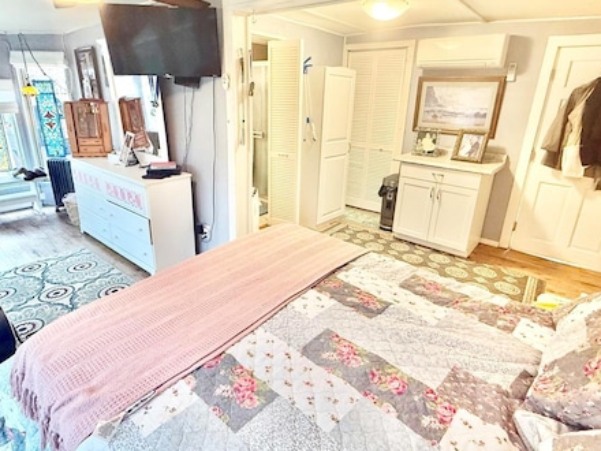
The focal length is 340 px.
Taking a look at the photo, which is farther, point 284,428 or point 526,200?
point 526,200

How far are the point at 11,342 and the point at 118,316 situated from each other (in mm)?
713

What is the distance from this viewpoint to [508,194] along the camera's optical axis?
3.33 m

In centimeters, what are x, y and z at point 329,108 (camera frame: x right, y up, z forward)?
(30, 122, 342)

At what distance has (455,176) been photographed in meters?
3.09

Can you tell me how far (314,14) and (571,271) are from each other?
3210mm

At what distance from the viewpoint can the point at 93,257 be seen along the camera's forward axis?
309 centimetres

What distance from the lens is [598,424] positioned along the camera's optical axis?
811mm

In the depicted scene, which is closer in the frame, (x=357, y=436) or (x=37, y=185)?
(x=357, y=436)

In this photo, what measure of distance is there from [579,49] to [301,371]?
3.39 meters

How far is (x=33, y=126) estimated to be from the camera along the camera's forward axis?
4.17m

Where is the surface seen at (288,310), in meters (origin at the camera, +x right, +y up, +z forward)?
(-0.05, -0.33, 1.33)

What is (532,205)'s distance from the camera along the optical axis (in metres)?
3.23

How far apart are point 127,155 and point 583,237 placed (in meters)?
4.15

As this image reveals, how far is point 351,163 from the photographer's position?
14.2ft

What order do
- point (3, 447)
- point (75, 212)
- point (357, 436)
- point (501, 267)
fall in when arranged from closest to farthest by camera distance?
point (357, 436), point (3, 447), point (501, 267), point (75, 212)

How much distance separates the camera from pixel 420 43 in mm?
3317

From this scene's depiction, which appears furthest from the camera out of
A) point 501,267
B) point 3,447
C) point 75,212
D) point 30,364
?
point 75,212

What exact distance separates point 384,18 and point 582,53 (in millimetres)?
1749

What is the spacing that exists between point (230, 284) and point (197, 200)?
5.35ft

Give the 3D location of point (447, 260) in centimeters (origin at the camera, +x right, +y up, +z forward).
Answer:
(136, -31, 321)

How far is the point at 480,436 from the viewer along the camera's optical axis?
34.7 inches

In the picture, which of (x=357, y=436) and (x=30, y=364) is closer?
(x=357, y=436)
